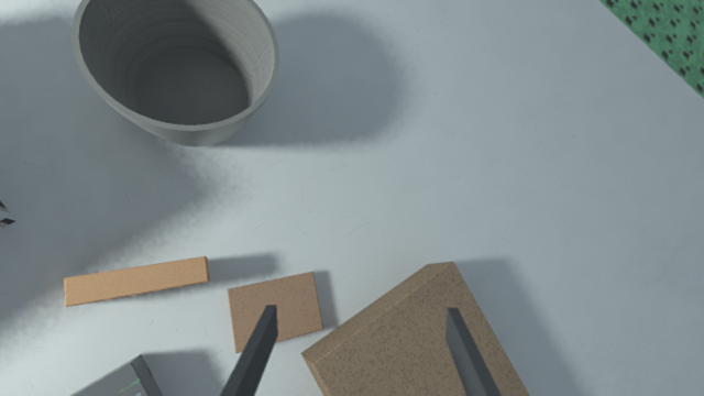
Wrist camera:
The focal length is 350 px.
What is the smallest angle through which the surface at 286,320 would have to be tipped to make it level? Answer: About 0 deg
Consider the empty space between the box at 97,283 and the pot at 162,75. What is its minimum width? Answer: About 0.090 metres
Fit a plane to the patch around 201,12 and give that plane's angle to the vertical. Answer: About 14 deg
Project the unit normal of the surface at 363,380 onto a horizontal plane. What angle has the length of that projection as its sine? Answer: About 0 deg
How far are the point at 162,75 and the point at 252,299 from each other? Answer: About 0.219 metres
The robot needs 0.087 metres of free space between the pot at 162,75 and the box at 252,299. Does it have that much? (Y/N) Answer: Y
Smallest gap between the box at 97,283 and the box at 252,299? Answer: About 0.015 metres
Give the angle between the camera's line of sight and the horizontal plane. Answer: About 66 deg
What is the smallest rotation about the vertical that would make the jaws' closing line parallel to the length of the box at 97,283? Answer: About 12 deg
